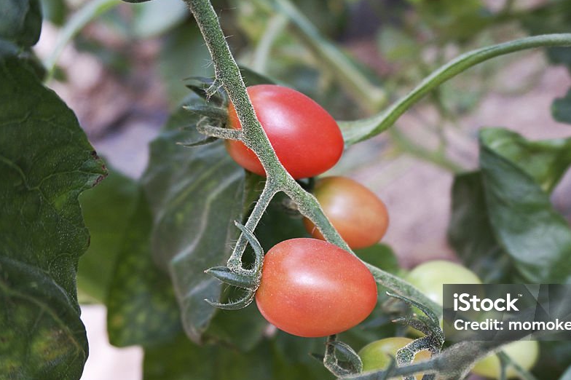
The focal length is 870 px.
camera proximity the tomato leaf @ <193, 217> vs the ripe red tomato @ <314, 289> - The ripe red tomato
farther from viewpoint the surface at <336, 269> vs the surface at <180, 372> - The surface at <180, 372>
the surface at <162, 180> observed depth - 34.7 centimetres
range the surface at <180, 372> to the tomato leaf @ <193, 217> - 10.1 centimetres
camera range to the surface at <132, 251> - 36.3 centimetres
